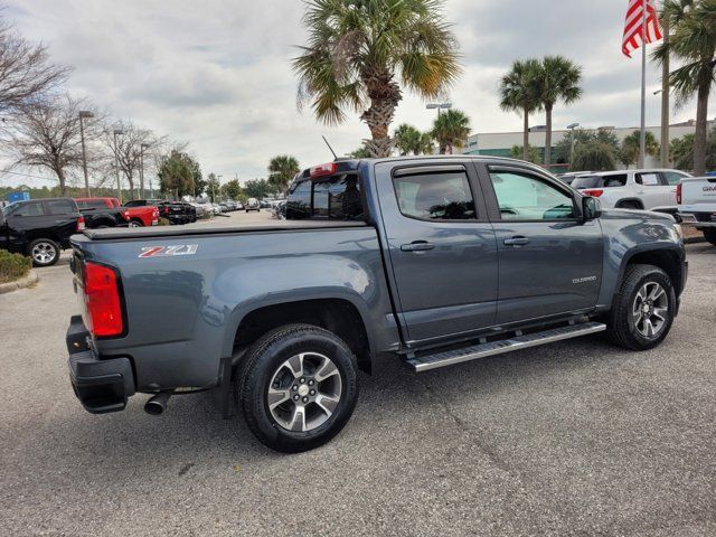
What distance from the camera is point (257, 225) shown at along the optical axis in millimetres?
3096

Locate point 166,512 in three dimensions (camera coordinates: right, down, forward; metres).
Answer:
(-1.00, 1.27, 2.52)

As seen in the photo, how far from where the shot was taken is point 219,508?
254cm

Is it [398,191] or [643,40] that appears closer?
[398,191]

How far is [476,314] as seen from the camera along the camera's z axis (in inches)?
143

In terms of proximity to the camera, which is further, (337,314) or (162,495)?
(337,314)

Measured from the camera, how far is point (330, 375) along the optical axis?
3086 millimetres

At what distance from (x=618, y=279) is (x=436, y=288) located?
1996mm

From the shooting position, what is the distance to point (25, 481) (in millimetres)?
2832

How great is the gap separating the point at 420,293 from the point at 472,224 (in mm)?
696

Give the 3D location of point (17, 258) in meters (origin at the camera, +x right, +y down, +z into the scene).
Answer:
(-6.93, -0.19, 9.88)

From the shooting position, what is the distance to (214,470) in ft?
9.54

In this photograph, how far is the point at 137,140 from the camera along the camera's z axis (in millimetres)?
36094

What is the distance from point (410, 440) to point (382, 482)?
0.49m

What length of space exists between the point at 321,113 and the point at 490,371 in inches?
392

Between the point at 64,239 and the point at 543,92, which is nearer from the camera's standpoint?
the point at 64,239

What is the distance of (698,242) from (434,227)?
1182cm

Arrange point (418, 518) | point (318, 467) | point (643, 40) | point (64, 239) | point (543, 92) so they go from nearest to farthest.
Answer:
1. point (418, 518)
2. point (318, 467)
3. point (64, 239)
4. point (643, 40)
5. point (543, 92)

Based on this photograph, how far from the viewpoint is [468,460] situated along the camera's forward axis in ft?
9.47

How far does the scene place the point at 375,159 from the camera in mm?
3525

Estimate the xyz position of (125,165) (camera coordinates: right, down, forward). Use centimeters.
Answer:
(-1731, -772, 3622)

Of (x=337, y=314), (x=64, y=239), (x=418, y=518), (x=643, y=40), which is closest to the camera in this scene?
(x=418, y=518)

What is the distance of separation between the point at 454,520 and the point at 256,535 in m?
0.96
